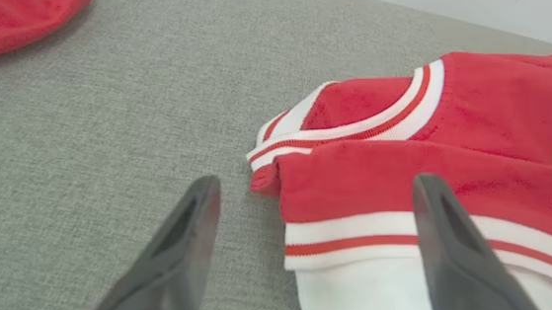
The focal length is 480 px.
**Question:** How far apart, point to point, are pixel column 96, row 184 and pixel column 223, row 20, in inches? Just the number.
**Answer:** 6.3

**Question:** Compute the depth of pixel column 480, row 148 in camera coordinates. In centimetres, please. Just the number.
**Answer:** 20.5

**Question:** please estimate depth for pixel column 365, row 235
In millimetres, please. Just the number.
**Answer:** 173

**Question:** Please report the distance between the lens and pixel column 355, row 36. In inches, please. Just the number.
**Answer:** 12.9

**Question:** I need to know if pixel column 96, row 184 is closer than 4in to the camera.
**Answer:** No

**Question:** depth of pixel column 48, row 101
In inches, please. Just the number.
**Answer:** 8.8

